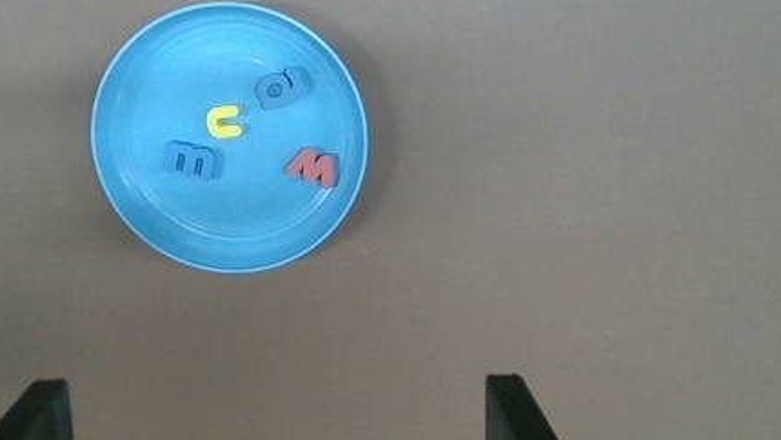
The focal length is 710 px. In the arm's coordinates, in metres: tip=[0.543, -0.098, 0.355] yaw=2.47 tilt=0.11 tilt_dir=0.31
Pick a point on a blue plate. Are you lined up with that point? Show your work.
Blue plate: pixel (233, 191)
Spot straight below the gripper: (338, 111)
Offset right in the picture ~ -0.078 m
Offset up in the picture ~ -0.062 m
Picture right, in the arm's axes = (cos(yaw), sin(yaw)) = (cos(2.47), sin(2.47)) = (-0.783, 0.622)
Picture up, in the arm's axes = (-sin(yaw), cos(yaw)) = (-0.622, -0.783)
Move = offset right * picture right + offset up * picture up = -0.078 * (-0.783, 0.622) + (-0.062) * (-0.622, -0.783) = (0.100, 0.000) m
Target = tip + move = (0.543, -0.098) + (0.100, 0.000) = (0.643, -0.098) m
Distance to move = sqrt(0.100**2 + 0.000**2) = 0.100 m
Lined up (within 0.02 m)? 0.100 >= 0.02, so no
